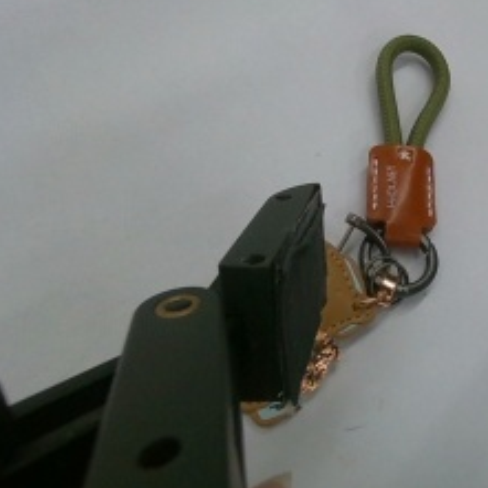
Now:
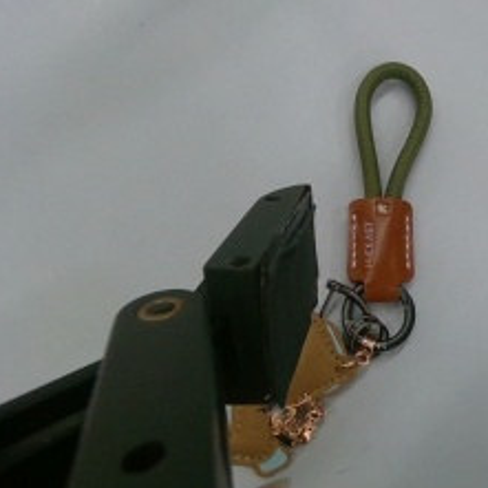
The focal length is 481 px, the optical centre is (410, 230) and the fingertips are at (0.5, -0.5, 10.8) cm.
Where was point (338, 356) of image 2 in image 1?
[357, 293]
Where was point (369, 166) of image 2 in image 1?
[391, 118]
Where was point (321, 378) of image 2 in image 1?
[337, 316]
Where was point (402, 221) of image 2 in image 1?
[424, 172]
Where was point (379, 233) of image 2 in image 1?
[402, 178]
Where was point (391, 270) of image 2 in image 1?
[414, 215]
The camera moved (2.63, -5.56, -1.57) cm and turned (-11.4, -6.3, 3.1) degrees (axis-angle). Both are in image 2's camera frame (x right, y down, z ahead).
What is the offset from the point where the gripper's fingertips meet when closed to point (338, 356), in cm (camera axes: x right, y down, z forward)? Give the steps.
Same point in image 1: (357, 293)
Lens distortion: small
Without the rotation = (357, 293) rotated by (11.4, 6.3, -3.1) degrees = (411, 198)
Shift in y = 198 − 356 = -158 px
Pixels from centre = 198 − 230 = -32 px
Depth = (focal length × move down − pixels from centre × move ahead) ÷ shift = (481 × (-5.56) − (-32) × (-1.57)) ÷ (-158) = (-2674.36 − 50.24) ÷ (-158) = -2724.6 ÷ (-158) = 17.2 cm
Right of the camera = (x − centre x) × depth ÷ focal length = (338 − 410) × 17.2 ÷ 481 = -2.6 cm
Down from the camera = (y − centre y) × depth ÷ focal length = (356 − 230) × 17.2 ÷ 481 = 4.5 cm
From the fingertips = (right, down, depth) − fingertips = (-2.6, 4.5, 17.2) − (0.5, -0.5, 10.8) = (-3.1, 5.0, 6.4) cm
Would the fingertips close on that exact spot? no
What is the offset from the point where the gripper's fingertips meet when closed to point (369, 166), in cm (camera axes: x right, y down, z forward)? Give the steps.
Same point in image 1: (391, 118)
Lens distortion: small
Without the rotation = (391, 118) rotated by (11.4, 6.3, -3.1) degrees = (435, 10)
Shift in y = 10 − 166 = -156 px
Pixels from centre = 10 − 230 = -220 px
Depth = (focal length × move down − pixels from centre × move ahead) ÷ shift = (481 × (-5.56) − (-220) × (-1.57)) ÷ (-156) = (-2674.36 − 345.4) ÷ (-156) = -3019.76 ÷ (-156) = 19.4 cm
Right of the camera = (x − centre x) × depth ÷ focal length = (369 − 410) × 19.4 ÷ 481 = -1.7 cm
Down from the camera = (y − centre y) × depth ÷ focal length = (166 − 230) × 19.4 ÷ 481 = -2.6 cm
From the fingertips = (right, down, depth) − fingertips = (-1.7, -2.6, 19.4) − (0.5, -0.5, 10.8) = (-2.2, -2.1, 8.6) cm
Would the fingertips close on that exact spot? no
